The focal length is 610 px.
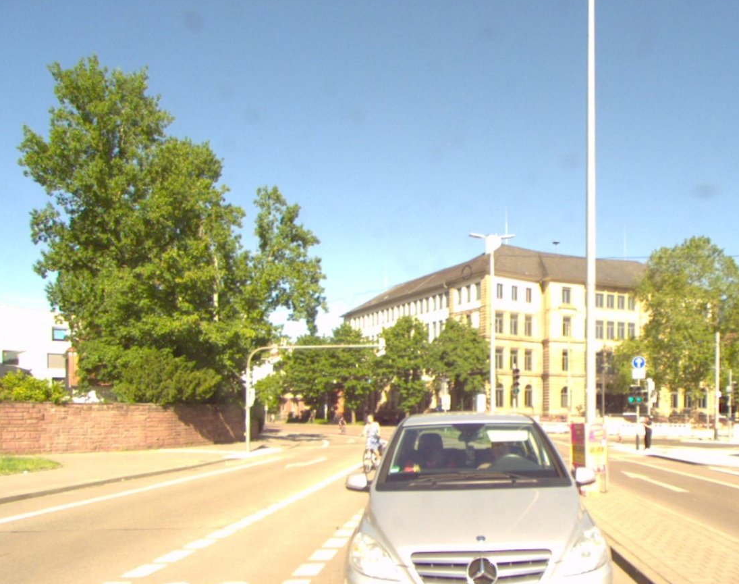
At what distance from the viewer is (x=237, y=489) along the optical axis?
15.3 m

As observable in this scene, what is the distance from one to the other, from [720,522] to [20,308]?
89.3 m

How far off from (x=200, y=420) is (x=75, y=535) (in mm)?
25816

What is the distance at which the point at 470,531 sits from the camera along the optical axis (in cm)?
365

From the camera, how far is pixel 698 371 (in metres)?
59.3

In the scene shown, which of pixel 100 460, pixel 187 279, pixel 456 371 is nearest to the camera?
pixel 100 460

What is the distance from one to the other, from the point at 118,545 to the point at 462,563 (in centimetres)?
707

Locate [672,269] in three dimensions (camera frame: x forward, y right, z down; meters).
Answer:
(63.55, 32.57, -2.61)

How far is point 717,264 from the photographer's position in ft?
207

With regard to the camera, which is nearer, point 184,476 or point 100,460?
point 184,476

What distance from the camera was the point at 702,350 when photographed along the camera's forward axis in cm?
5973

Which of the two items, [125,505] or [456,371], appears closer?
[125,505]

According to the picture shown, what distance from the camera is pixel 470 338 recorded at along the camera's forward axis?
6790 cm

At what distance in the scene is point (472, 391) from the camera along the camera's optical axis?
69687 mm

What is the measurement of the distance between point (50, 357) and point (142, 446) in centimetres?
6061

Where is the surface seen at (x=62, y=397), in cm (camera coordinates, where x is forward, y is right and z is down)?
(2801, -1286, 469)

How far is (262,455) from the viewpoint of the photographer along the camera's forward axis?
29.5m

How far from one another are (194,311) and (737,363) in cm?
5207

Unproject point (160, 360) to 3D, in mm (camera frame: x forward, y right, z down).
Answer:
(32902, -10316, 3648)

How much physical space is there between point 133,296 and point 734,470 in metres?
28.9

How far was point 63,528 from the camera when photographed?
1033 cm

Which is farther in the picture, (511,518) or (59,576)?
(59,576)

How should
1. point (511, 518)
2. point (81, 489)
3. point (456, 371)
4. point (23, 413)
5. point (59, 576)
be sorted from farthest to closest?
point (456, 371) > point (23, 413) > point (81, 489) > point (59, 576) > point (511, 518)
